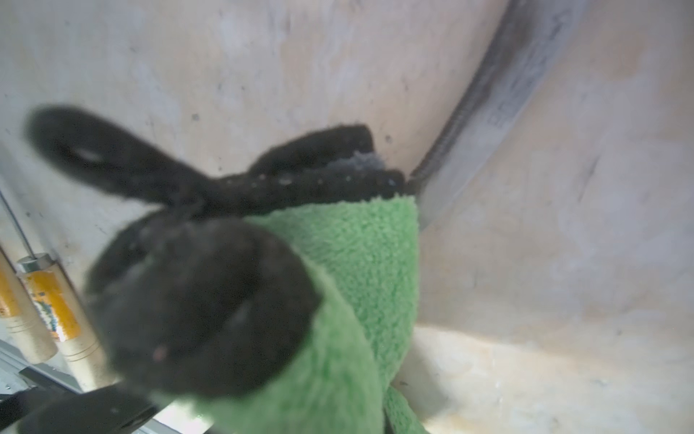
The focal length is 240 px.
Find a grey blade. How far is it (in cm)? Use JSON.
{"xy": [499, 101], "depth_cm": 6.4}
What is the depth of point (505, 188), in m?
0.073
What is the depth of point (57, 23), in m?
0.107
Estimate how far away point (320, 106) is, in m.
0.082
